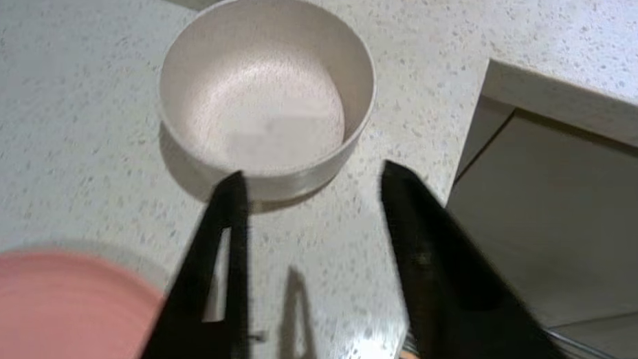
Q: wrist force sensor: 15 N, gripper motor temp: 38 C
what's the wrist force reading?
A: The wrist force sensor reads 15 N.
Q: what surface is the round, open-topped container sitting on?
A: a speckled light countertop
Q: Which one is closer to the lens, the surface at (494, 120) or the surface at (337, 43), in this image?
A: surface at (337, 43)
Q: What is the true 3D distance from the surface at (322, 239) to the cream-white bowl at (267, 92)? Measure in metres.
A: 0.094
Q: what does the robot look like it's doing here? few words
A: probably reaching for a bowl
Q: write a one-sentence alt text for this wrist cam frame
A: Two black gripper fingers point toward an empty pale bowl on a speckled countertop, with part of a pink object at lower left.
